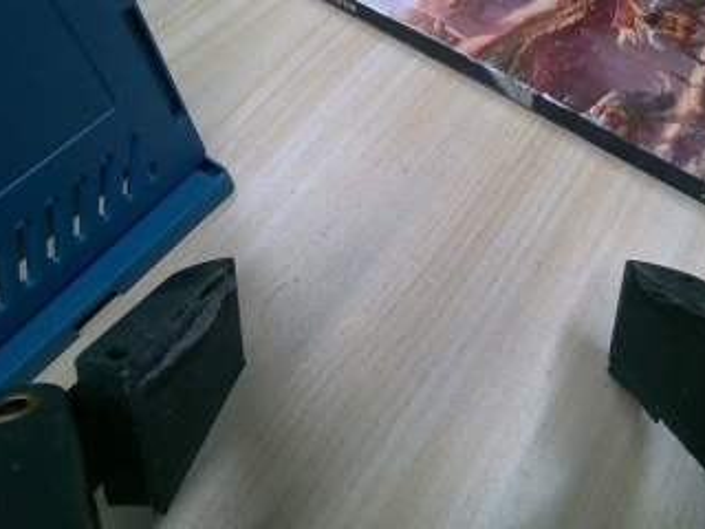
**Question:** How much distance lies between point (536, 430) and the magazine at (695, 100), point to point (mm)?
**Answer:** Close to 99 millimeters.

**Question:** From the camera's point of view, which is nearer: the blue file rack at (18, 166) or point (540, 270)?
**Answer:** The blue file rack at (18, 166), by the look of it.

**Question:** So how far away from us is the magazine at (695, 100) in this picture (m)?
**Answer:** That's 0.121 meters.

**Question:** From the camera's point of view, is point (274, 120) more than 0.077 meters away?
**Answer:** yes

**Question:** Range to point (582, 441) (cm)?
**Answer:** Around 9.1 centimeters.

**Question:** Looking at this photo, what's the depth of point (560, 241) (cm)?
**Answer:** Close to 11.2 centimeters.

